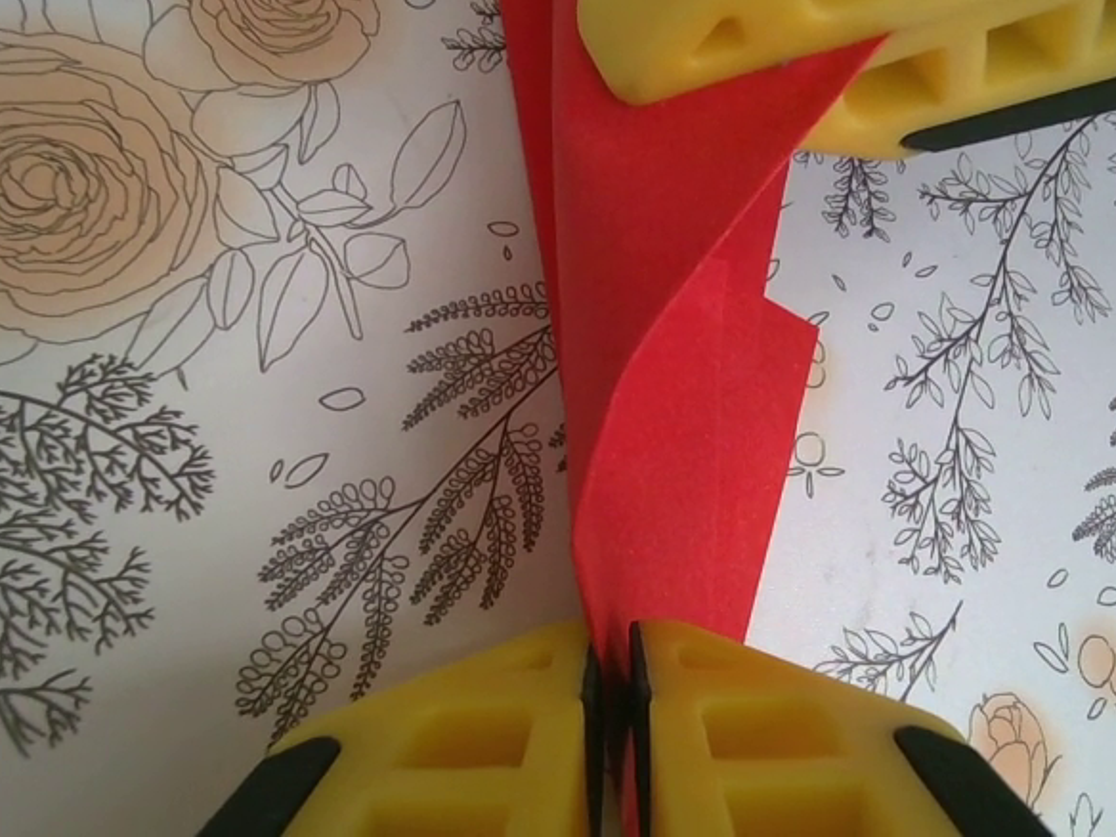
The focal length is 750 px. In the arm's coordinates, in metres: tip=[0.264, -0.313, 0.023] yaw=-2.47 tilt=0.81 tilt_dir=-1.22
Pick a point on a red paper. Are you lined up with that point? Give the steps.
Red paper: at (646, 398)
Where the gripper would land if it went straight down: (599, 649)
Error right in the picture ≈ 0.003 m
Error up in the picture ≈ 0.033 m
Picture right, in the arm's axes = (cos(yaw), sin(yaw)) = (cos(-2.47), sin(-2.47)) = (-0.783, -0.622)
Picture up, in the arm's axes = (-sin(yaw), cos(yaw)) = (0.622, -0.783)
Move = error right * picture right + error up * picture up = 0.003 * (-0.783, -0.622) + 0.033 * (0.622, -0.783) = (0.018, -0.028) m
Goal = tip + move = (0.264, -0.313) + (0.018, -0.028) = (0.282, -0.341) m
Length of the move = sqrt(0.018^2 + (-0.028)^2) = 0.033 m
Lined up (within 0.02 m)? 0.033 >= 0.02, so no
